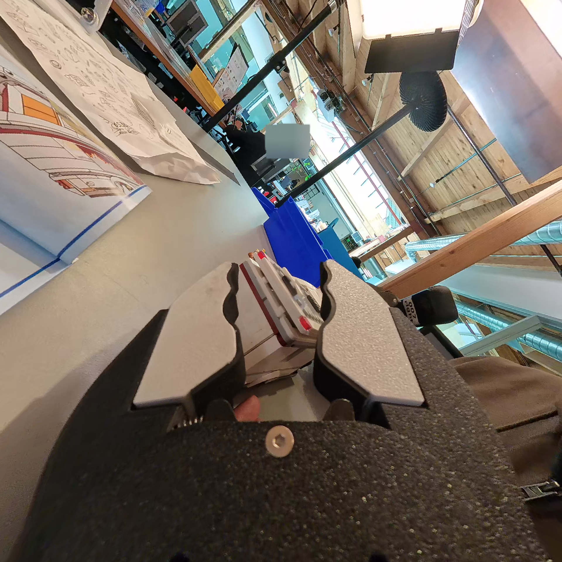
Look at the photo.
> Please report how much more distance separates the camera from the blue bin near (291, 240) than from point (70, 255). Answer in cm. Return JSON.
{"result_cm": 43}
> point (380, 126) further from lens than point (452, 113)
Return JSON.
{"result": false}
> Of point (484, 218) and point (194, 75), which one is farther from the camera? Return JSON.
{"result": "point (484, 218)"}
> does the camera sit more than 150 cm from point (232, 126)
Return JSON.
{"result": true}
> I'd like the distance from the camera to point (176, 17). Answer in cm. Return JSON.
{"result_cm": 209}
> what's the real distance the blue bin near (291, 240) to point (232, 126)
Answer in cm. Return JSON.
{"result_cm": 215}
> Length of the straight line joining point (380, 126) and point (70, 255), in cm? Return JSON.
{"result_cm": 184}
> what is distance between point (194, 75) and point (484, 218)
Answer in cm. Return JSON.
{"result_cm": 478}
